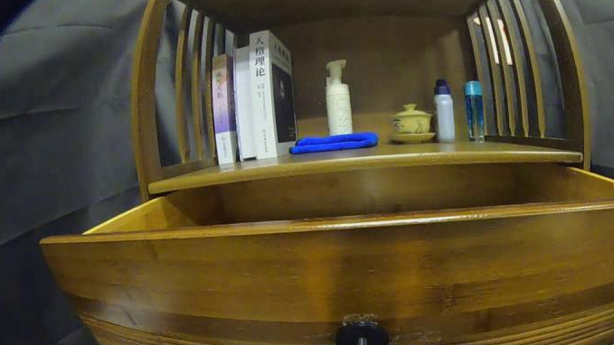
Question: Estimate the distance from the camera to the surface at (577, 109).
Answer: 23.7 cm.

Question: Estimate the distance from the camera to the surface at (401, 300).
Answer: 12.5 cm.

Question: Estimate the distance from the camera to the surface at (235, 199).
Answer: 47.4 cm.

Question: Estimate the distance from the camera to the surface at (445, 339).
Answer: 12.2 cm.

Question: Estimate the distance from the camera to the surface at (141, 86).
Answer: 32.6 cm.

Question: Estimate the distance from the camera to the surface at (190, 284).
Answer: 14.9 cm.

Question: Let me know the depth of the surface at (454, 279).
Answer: 11.9 cm.

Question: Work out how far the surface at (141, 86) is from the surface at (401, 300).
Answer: 39.0 cm.

